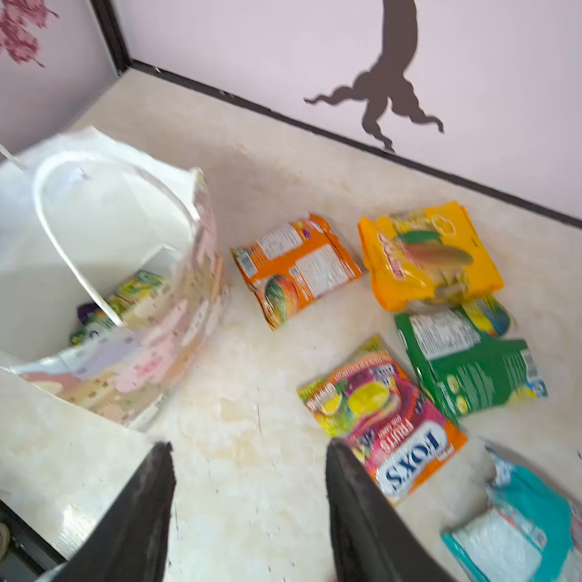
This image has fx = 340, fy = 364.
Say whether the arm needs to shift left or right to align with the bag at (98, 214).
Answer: left
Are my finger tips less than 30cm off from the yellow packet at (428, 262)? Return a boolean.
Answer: false
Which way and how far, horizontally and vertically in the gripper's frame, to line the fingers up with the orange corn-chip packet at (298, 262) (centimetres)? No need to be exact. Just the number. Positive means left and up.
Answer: -8, -13
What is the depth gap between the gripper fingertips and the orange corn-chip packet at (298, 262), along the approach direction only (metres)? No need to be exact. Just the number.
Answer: 0.38
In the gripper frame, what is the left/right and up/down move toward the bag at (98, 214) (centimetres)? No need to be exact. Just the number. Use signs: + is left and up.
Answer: 16, -3
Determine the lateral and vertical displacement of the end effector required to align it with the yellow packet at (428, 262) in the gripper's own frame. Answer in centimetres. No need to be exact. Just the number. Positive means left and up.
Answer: -25, -11
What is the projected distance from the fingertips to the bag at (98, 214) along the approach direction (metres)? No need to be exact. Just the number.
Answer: 0.30
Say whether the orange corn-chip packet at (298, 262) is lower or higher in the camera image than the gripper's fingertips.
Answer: higher
